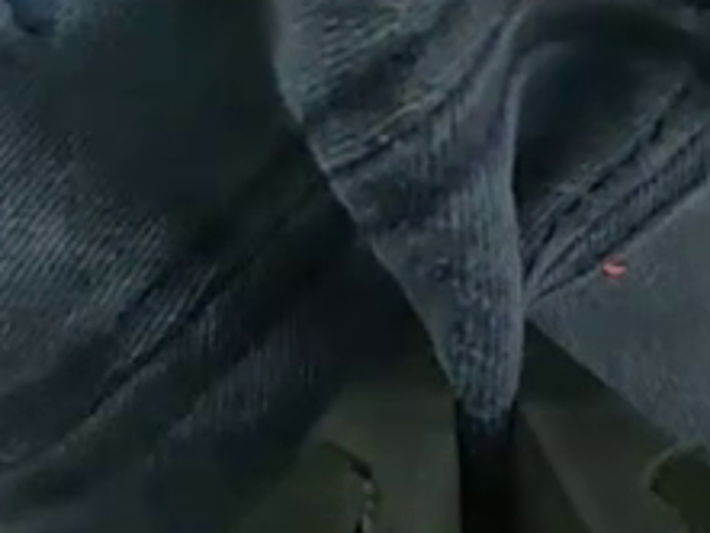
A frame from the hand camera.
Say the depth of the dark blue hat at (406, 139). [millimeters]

91

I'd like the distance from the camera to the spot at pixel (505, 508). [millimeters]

89

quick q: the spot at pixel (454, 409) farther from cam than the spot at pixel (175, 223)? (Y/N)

N.

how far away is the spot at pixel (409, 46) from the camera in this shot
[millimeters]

90

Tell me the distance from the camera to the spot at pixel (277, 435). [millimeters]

108

